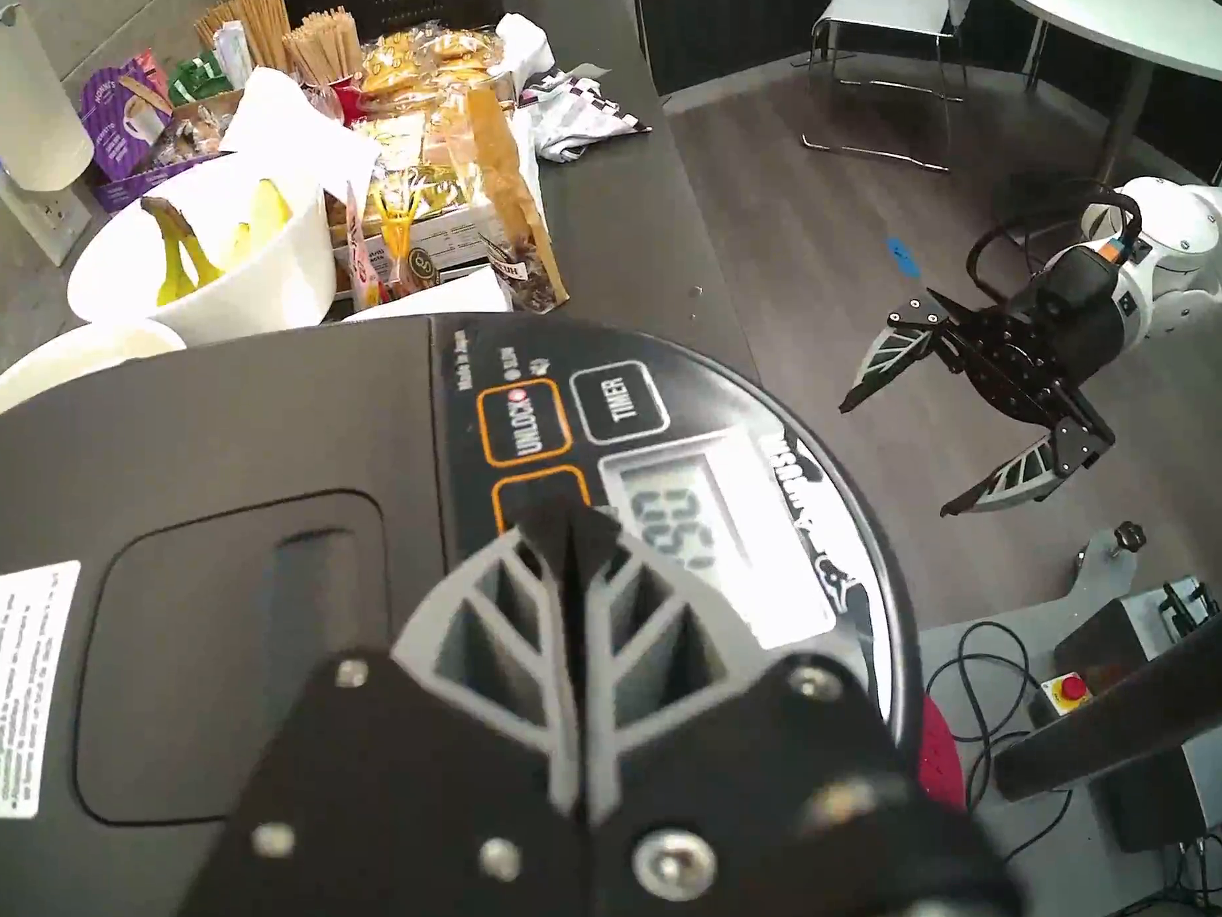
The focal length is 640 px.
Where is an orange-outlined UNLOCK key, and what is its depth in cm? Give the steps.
Position in the image: (522, 418)
Edges: (480, 432), (565, 412)
Size in pixels = sqrt((565 - 480)^2 + (432 - 412)^2) = 87 px
Physical size ≈ 1.9 cm
Distance = focal length * physical size / size in pixels = 640 * 1.9 / 87 = 14.0 cm
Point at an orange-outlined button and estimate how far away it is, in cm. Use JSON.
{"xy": [575, 473], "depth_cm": 13.0}
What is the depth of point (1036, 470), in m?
0.335
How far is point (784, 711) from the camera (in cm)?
7.0
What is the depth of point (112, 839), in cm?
8.5
